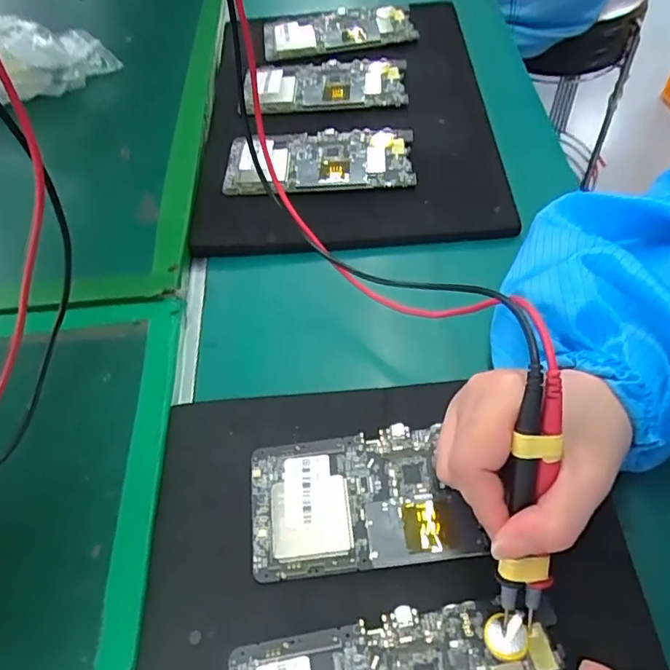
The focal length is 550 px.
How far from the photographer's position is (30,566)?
0.964ft

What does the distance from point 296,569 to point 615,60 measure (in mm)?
1098

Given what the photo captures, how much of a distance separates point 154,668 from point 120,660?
0.65 inches

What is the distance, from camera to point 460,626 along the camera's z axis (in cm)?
26.4

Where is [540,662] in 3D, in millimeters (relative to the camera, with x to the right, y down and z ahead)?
(94, 151, 251)

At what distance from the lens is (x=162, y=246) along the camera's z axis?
411 mm

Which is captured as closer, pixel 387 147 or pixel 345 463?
pixel 345 463

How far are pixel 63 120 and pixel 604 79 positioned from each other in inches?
39.12

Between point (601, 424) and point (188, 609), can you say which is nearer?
point (601, 424)

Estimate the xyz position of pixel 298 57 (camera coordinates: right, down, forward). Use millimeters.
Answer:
(-39, -293, 577)

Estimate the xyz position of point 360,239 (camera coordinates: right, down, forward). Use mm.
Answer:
(19, -74, 419)

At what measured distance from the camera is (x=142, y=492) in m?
0.312

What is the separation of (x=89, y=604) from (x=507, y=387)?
0.237m

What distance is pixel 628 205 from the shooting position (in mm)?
345

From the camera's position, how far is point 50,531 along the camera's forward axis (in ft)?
0.995

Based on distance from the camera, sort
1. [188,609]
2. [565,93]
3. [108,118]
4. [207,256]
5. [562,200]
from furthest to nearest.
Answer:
1. [565,93]
2. [108,118]
3. [207,256]
4. [562,200]
5. [188,609]

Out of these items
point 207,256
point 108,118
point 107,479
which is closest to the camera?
point 107,479

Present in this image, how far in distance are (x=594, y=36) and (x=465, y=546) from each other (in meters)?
0.976

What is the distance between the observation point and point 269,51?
58.3 cm

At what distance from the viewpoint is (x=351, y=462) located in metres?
0.312

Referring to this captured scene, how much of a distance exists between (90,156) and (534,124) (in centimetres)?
44.5

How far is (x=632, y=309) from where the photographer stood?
289mm

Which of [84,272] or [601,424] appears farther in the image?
[84,272]
